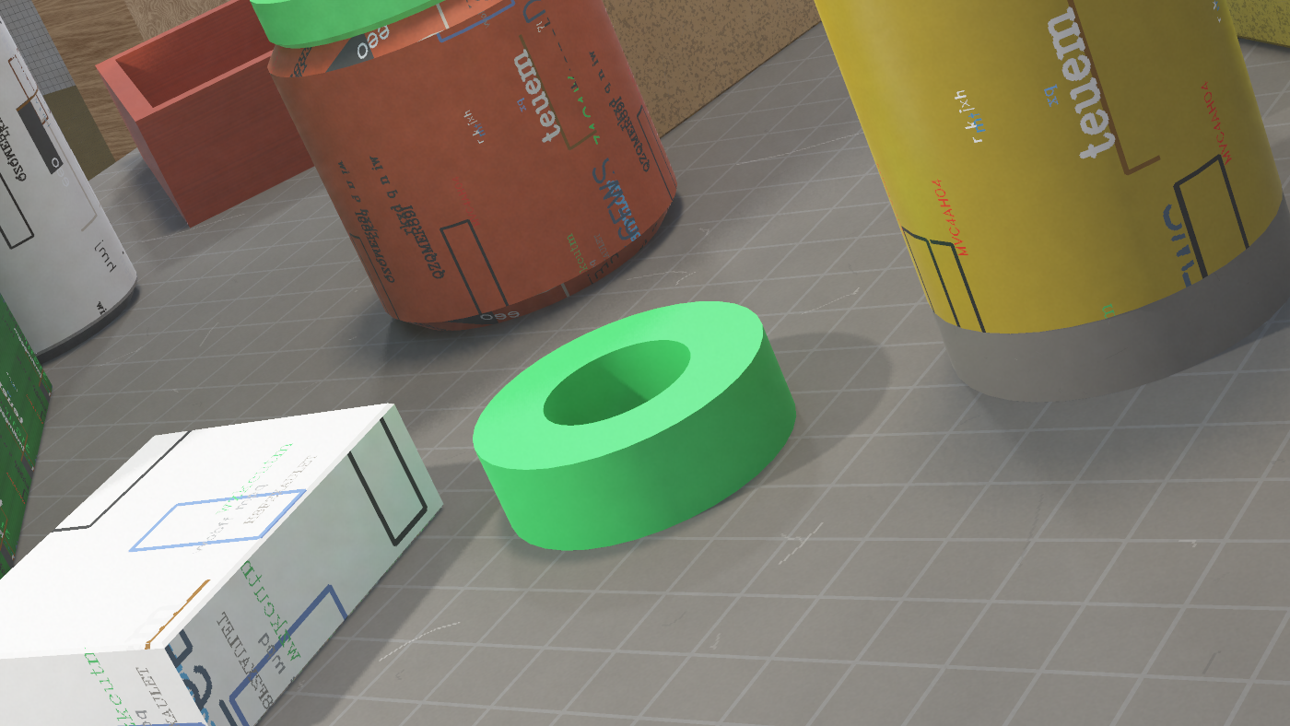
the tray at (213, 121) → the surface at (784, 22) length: 20.0 centimeters
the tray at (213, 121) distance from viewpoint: 74.6 centimeters
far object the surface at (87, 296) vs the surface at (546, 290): the surface at (87, 296)
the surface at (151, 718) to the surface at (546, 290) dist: 17.1 centimeters
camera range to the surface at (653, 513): 42.9 centimeters
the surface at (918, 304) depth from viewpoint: 47.6 centimeters
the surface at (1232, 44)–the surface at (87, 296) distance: 39.1 centimeters
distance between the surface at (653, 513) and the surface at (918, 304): 8.4 centimeters
